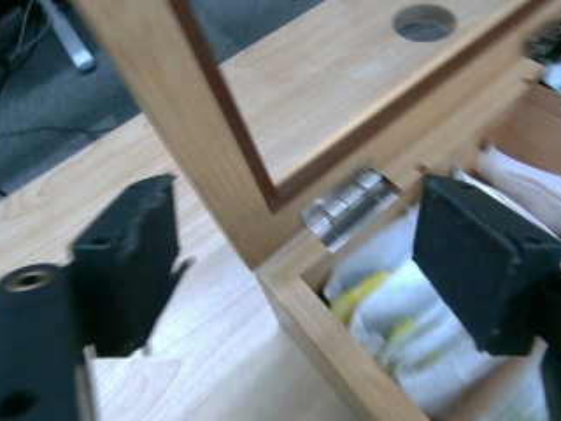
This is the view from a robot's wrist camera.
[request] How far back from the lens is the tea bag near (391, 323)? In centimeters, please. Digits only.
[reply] 16
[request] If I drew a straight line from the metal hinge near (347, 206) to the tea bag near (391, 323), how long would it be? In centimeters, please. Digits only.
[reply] 5
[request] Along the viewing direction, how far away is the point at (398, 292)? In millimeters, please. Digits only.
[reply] 161
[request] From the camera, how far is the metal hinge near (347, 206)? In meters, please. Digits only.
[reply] 0.15
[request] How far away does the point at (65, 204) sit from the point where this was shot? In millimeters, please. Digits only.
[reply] 265
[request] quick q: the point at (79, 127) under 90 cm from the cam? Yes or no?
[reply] no
